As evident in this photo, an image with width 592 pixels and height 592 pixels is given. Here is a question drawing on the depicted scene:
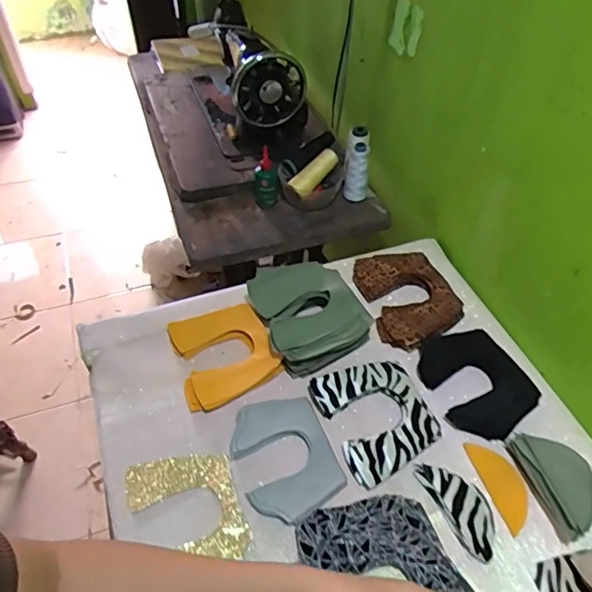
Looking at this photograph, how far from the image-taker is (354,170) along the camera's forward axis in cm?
92.8

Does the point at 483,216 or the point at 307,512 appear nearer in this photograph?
the point at 307,512

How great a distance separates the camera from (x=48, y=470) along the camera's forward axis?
52.22 inches

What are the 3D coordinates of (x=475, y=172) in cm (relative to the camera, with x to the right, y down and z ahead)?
(27.2, -18.7, 76.3)

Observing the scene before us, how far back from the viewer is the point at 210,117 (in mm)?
1120

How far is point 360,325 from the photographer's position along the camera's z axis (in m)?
0.715

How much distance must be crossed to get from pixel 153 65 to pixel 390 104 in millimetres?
681

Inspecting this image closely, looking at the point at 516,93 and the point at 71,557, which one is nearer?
the point at 71,557

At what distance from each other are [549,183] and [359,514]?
0.464 metres

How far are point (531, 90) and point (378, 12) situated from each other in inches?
16.35

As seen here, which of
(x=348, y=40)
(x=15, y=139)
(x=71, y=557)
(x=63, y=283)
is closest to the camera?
(x=71, y=557)

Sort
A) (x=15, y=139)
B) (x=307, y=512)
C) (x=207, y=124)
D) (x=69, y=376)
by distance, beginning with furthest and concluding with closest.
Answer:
1. (x=15, y=139)
2. (x=69, y=376)
3. (x=207, y=124)
4. (x=307, y=512)

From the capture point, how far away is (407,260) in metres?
0.822

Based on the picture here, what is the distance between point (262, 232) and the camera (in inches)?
35.74

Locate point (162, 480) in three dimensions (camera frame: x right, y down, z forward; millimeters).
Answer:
(-162, 223, 611)

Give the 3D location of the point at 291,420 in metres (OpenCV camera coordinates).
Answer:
(-0.006, 0.162, 0.659)

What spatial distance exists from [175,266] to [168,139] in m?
0.685

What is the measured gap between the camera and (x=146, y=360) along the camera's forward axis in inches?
28.80

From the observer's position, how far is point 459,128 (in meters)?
0.771

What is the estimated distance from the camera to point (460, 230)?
2.785 feet

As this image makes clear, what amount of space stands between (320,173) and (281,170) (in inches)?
2.93

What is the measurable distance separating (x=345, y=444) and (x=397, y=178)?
1.886 ft

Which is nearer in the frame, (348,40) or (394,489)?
(394,489)
